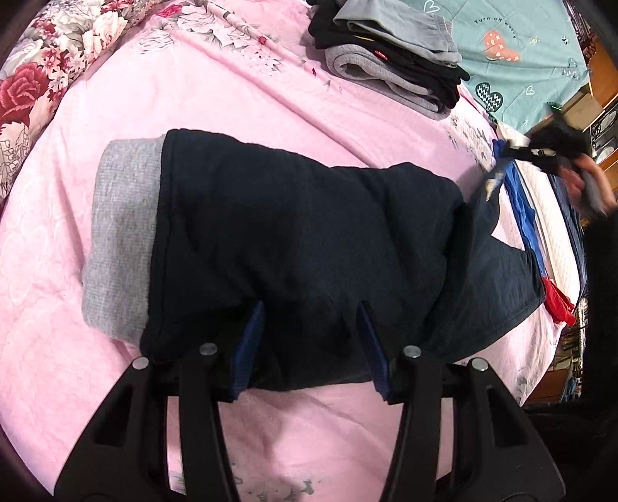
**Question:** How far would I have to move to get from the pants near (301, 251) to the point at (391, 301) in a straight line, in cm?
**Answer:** About 7.1 centimetres, straight-line.

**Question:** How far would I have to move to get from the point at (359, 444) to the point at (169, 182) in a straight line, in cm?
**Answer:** About 18.9 centimetres, straight-line.

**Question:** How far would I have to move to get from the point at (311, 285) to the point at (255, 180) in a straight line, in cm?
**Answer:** About 6.1 centimetres, straight-line.

